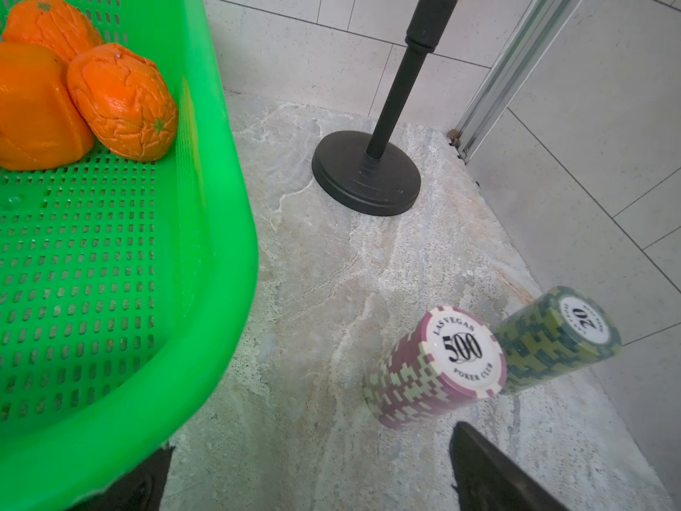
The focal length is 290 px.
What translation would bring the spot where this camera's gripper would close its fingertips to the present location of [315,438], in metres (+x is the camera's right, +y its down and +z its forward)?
(-0.003, 0.040, 0.062)

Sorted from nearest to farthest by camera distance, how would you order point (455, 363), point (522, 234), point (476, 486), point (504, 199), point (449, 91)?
point (476, 486), point (455, 363), point (522, 234), point (504, 199), point (449, 91)

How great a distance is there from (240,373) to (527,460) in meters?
0.186

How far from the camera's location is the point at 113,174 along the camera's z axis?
0.680ft

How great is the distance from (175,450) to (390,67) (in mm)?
443

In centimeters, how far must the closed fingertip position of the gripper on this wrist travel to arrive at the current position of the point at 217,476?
7.6

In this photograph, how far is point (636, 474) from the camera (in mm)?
211

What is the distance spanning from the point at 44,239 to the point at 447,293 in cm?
29.7

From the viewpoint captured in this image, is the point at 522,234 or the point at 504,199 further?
the point at 504,199

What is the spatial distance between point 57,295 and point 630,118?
453mm

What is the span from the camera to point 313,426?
158 mm

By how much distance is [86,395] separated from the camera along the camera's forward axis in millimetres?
126

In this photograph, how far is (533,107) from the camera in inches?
14.39

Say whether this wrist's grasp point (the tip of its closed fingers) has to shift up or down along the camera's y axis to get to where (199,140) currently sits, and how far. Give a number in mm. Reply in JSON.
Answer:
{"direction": "up", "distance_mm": 101}

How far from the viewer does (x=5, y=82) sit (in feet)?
0.503

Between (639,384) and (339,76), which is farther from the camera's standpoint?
(339,76)

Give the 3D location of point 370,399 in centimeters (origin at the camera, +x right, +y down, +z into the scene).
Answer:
(1.7, 8.1, 17.1)

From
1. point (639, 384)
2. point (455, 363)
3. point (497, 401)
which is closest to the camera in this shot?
point (455, 363)

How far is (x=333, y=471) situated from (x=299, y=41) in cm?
40.9

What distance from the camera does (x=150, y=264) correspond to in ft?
0.576

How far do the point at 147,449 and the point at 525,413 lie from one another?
23.6 cm

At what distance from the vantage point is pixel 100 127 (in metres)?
0.185

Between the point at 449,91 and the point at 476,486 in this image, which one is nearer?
the point at 476,486

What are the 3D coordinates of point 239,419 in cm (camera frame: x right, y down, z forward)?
(-5.5, 8.3, 14.6)

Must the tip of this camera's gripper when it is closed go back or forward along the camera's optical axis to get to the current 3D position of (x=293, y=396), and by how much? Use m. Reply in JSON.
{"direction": "forward", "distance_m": 0.072}

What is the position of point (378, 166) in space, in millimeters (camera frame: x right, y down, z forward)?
(37, -85, 309)

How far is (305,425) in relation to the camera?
0.157 meters
